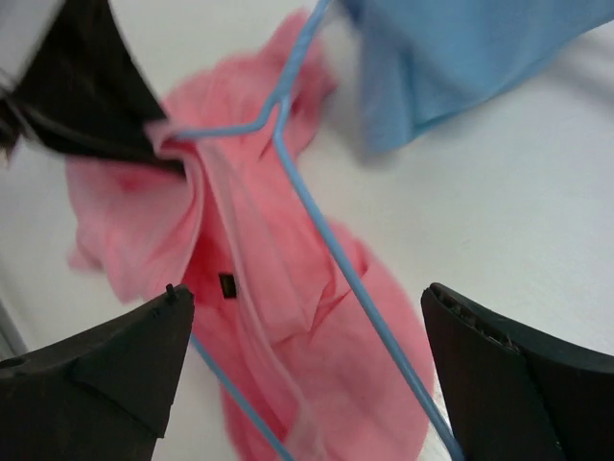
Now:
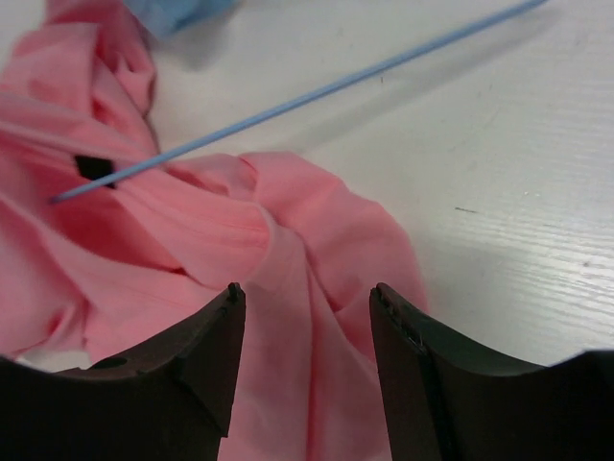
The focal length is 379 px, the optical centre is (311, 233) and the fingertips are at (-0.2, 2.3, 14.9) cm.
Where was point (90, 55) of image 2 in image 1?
[291, 104]
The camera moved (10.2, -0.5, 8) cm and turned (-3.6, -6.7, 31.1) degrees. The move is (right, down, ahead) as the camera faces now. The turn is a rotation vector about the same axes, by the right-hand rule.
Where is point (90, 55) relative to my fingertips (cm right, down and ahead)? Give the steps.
In image 1: (291, 104)
Lens distortion: small
Corrected for the turn = (291, 104) rotated by (3.6, 6.7, -31.1) degrees = (262, 97)
Parallax in x = 262 − 90 = 172 px
Pixels from centre = 262 − 311 = -49 px
Depth = (focal length × move right − pixels from centre × move ahead) ÷ parallax = (379 × 10.2 − (-49) × 8) ÷ 172 = (3865.8 − (-392)) ÷ 172 = 4257.8 ÷ 172 = 24.8 cm
Right of the camera ≈ -14.7 cm
Down from the camera ≈ -11.8 cm
Offset = (right, down, depth) − fingertips = (-14.7, -11.8, 24.8) − (-0.2, 2.3, 14.9) = (-14.5, -14.1, 9.9) cm
Between the fingers? no
